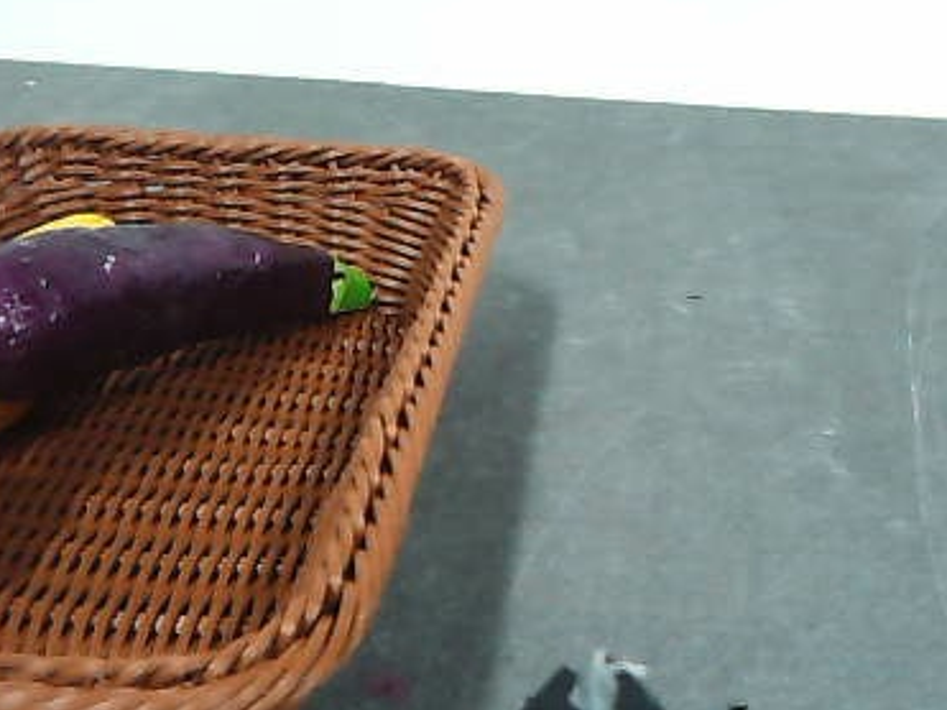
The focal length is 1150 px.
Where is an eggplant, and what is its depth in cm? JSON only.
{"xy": [42, 312], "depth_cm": 28.3}
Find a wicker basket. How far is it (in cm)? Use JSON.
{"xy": [172, 568], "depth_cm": 28.9}
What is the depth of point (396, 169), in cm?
40.9
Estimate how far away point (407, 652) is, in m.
0.293
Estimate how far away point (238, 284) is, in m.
0.343
